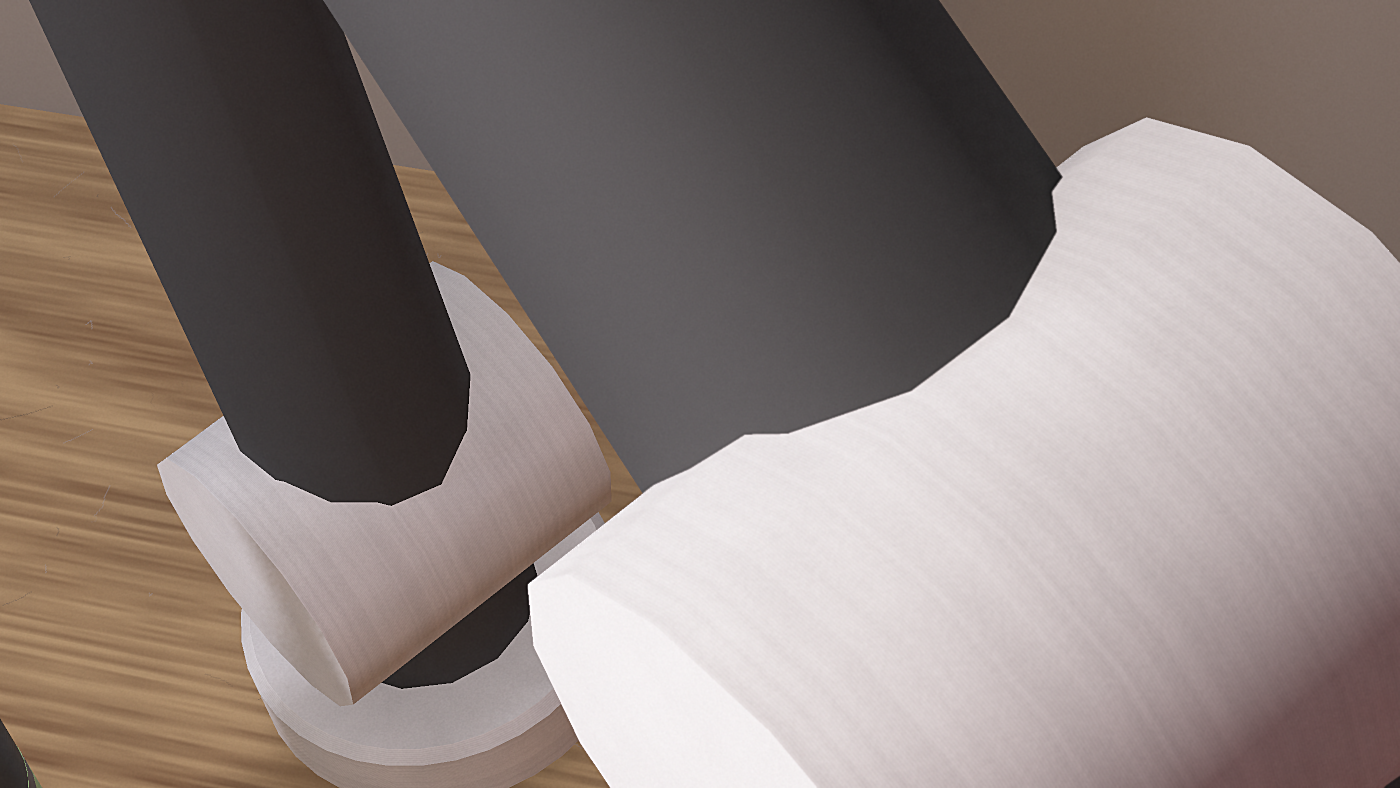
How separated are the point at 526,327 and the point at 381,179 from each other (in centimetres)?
28.2

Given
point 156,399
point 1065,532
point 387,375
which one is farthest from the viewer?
point 156,399

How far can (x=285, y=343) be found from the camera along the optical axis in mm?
949

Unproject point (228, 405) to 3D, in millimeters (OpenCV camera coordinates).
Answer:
(-142, 3, 990)

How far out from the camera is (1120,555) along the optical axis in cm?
41.8

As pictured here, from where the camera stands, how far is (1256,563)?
1.381ft

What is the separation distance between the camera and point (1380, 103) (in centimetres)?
107.9

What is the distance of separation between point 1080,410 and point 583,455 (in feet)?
2.036

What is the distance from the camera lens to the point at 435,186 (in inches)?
49.81

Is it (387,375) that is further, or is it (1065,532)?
(387,375)

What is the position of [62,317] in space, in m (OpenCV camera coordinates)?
(-0.243, -0.029, 1.252)

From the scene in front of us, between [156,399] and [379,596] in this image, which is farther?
[156,399]

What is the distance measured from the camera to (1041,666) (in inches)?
16.22

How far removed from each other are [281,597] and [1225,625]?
0.635m

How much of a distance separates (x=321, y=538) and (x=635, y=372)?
1.842 ft

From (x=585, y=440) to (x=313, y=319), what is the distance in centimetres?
12.7

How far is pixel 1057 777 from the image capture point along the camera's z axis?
16.17 inches

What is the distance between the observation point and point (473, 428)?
1.020 m

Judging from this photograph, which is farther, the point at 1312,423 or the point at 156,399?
the point at 156,399

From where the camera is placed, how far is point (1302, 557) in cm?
42.4

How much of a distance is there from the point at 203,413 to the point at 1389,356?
0.830m

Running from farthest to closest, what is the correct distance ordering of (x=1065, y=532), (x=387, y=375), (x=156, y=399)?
(x=156, y=399), (x=387, y=375), (x=1065, y=532)

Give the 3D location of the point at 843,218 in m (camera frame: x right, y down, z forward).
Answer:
(0.019, -0.024, 0.442)
